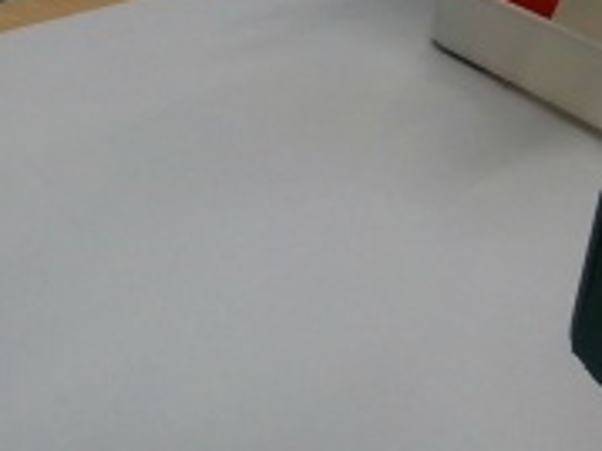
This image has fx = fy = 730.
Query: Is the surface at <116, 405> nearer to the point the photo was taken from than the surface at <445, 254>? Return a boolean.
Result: True
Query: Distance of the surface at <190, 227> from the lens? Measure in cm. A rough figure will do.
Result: Approximately 33 centimetres.
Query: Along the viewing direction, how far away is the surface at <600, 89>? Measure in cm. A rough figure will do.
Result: Around 43 centimetres.
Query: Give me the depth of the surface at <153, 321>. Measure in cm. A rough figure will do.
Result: Roughly 28 centimetres.
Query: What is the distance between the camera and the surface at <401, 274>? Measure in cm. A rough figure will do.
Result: The camera is 33 centimetres from the surface at <401, 274>.
